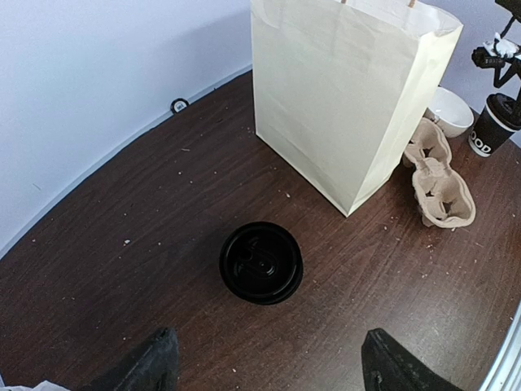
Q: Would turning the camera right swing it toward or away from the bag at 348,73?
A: Toward.
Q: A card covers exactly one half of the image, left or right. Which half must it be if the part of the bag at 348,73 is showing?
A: Left.
